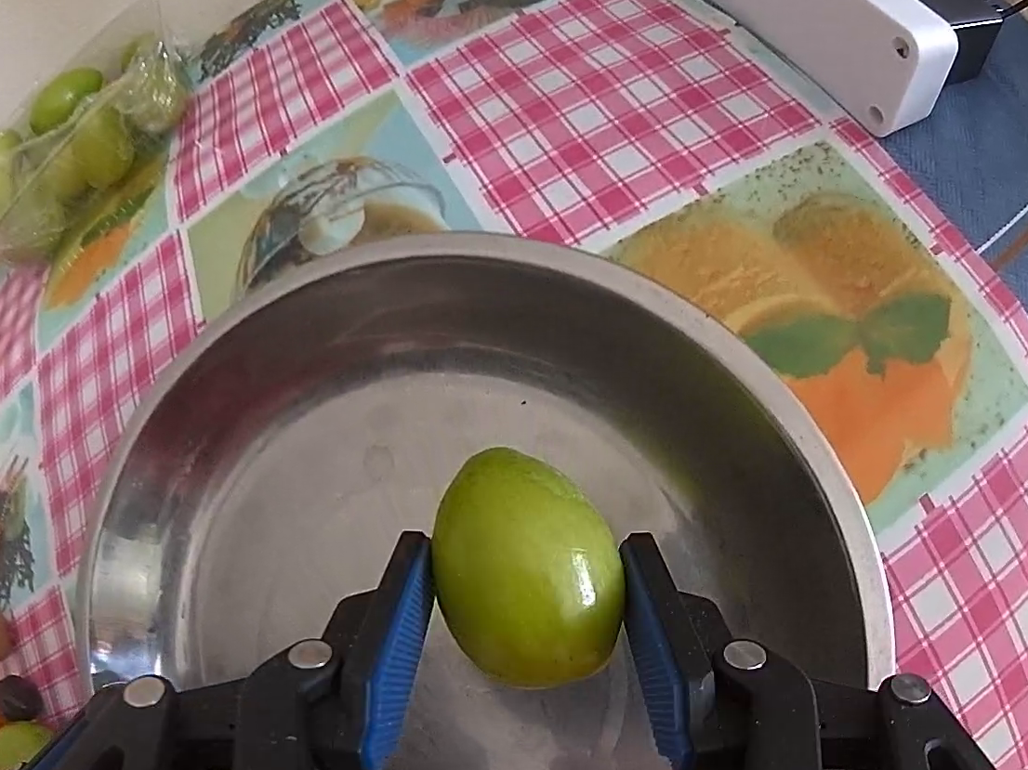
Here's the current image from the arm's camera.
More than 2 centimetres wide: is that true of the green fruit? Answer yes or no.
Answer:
Yes
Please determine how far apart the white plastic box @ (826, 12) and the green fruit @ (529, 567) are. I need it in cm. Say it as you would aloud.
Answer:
Twenty-one centimetres
